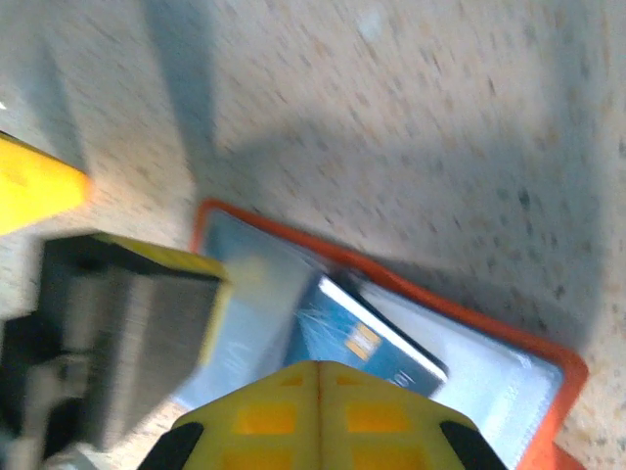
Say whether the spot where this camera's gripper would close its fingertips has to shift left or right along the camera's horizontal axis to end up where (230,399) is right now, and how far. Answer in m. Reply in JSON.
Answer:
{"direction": "left", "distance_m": 0.017}

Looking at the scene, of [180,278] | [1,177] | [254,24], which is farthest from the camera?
[1,177]

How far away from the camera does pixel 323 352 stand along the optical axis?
139mm

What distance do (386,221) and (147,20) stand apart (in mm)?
132

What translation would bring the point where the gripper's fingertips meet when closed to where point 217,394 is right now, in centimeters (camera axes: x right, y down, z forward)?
(-4.3, 3.2, 7.2)

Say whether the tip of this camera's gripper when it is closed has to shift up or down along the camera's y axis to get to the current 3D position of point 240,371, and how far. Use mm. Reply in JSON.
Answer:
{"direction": "down", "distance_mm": 20}

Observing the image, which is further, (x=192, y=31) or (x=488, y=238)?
(x=192, y=31)

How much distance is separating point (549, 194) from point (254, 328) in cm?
11.1

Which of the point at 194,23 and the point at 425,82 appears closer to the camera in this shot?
the point at 425,82

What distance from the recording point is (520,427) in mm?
118

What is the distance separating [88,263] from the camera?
0.09 metres

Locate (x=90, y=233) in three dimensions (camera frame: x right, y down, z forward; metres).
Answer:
(-0.058, -0.001, 0.098)

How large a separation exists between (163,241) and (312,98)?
0.10m

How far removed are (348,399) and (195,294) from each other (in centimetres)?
5.8

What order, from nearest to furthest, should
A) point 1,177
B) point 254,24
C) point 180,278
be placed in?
point 180,278
point 254,24
point 1,177

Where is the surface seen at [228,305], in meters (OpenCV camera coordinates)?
(-0.035, 0.027, 0.155)

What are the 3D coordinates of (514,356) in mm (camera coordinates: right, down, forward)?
(61, 36, 116)

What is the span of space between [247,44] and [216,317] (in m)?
0.10

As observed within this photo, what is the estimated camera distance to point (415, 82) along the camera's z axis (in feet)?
0.39

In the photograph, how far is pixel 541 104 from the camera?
107mm

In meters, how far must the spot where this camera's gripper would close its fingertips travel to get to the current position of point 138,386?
0.05

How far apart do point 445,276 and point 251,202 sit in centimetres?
7.8

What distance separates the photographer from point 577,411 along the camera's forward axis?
116 millimetres

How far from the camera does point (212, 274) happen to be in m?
0.12

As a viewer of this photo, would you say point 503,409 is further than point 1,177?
No

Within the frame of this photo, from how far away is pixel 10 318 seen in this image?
90 millimetres

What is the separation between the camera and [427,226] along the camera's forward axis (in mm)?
126
